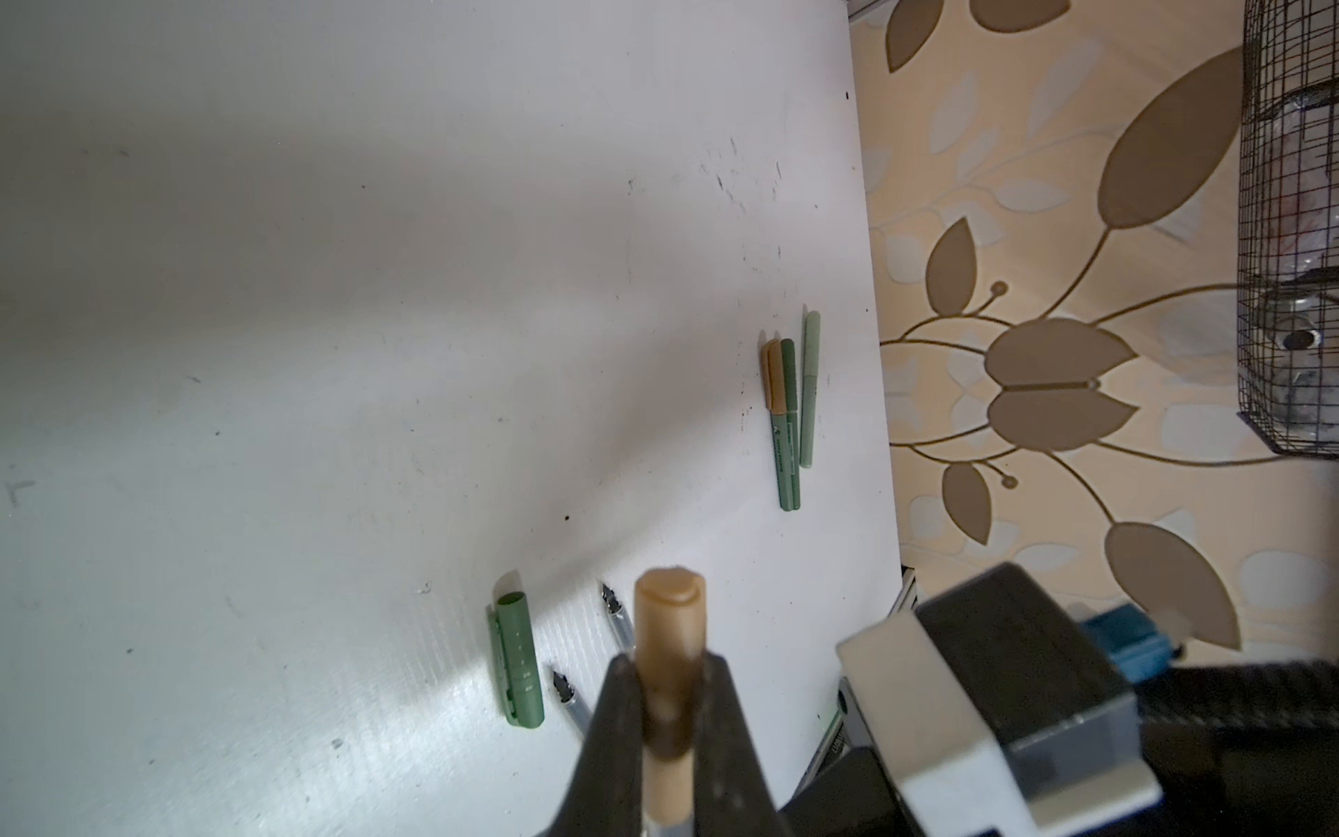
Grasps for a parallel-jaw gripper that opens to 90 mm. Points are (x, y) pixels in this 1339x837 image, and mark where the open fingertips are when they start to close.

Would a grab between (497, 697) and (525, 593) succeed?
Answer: No

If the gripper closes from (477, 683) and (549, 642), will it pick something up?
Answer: Yes

